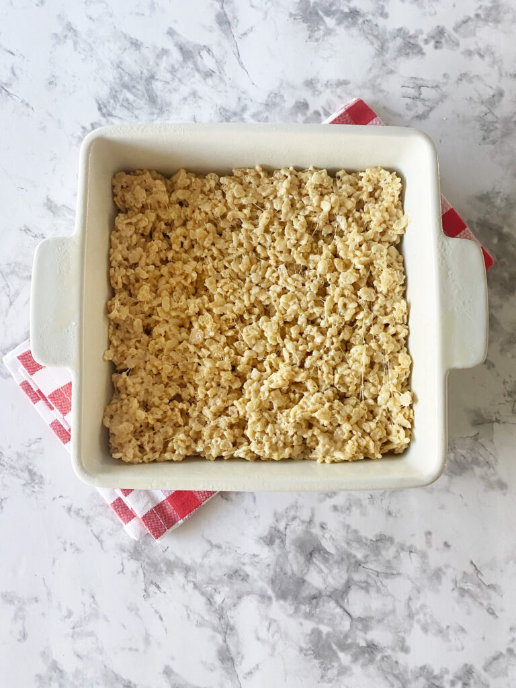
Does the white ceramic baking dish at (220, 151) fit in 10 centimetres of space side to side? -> No
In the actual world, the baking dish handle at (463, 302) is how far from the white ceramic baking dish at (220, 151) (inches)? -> Roughly 7.9 inches.
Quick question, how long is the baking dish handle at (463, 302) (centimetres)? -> around 8.6 centimetres
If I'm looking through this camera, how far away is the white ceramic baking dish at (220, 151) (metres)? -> That's 0.670 metres.
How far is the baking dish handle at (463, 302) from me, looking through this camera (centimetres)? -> It's roughly 63.0 centimetres from the lens.
